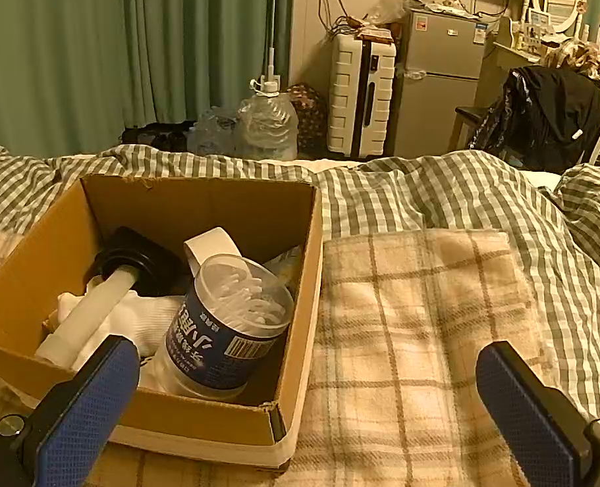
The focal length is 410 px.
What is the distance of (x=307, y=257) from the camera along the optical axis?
0.797 feet

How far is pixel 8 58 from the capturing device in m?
0.959

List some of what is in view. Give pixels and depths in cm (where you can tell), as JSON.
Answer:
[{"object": "plaid blanket", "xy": [409, 440], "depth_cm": 24.5}, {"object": "open cardboard box", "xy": [218, 424], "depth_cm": 18.1}, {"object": "blue-labelled clear jar", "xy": [228, 341]}, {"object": "tape roll", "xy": [215, 246]}]

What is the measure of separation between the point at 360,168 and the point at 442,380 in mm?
339

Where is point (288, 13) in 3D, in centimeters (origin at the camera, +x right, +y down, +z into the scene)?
(-6.9, -122.0, 191.6)

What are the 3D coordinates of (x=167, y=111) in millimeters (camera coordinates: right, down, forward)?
(-785, -770, 2220)

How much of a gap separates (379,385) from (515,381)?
0.206 meters

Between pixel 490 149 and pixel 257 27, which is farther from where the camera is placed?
pixel 257 27

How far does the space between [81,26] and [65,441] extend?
1885 mm

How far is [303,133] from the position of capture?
201.4 centimetres

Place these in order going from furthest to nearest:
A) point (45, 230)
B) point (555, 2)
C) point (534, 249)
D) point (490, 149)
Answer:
point (555, 2) → point (490, 149) → point (534, 249) → point (45, 230)

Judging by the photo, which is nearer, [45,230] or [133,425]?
[133,425]

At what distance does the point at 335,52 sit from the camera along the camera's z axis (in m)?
1.736

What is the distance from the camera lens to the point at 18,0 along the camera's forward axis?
0.919 meters

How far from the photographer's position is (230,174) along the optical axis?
1.636 feet

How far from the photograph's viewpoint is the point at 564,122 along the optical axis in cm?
106.3

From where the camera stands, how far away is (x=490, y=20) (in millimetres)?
1820

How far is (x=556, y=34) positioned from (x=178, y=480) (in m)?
2.521
